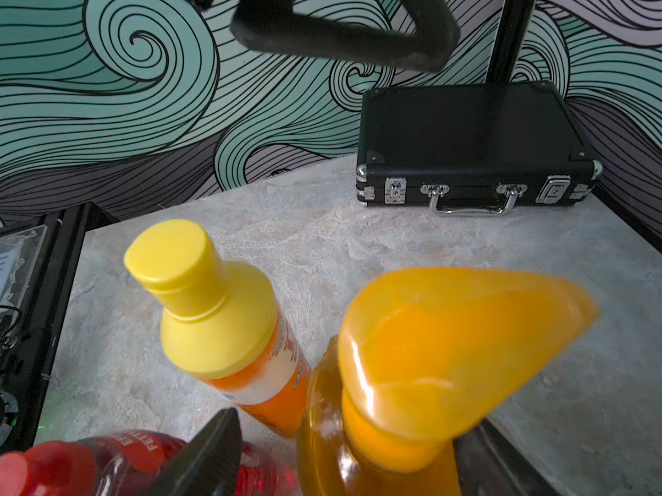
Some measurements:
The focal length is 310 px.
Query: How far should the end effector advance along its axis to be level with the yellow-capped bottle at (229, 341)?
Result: 3.6 centimetres
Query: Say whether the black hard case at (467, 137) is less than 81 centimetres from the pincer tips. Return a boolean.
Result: true
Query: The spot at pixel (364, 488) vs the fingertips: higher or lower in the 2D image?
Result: lower
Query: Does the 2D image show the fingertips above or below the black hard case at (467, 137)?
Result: below
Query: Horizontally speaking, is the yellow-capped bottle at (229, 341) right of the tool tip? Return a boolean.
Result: false
